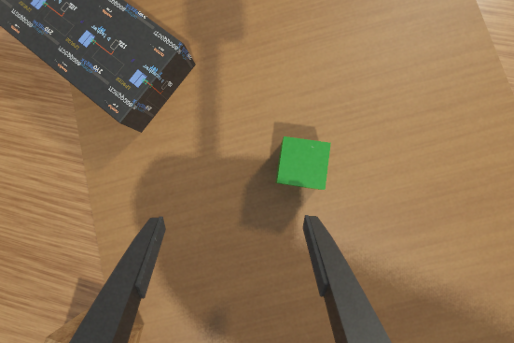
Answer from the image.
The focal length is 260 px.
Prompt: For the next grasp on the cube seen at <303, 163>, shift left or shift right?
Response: Right.

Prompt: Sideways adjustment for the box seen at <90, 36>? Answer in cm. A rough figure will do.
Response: Left: 10 cm.

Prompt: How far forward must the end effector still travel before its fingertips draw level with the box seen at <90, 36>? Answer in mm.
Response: ~111 mm.

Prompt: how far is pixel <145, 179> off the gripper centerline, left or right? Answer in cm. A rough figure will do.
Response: Left: 7 cm.

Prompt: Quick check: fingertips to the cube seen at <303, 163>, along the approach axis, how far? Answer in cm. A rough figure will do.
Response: ~4 cm.

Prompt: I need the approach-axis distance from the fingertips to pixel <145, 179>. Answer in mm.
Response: ~70 mm.

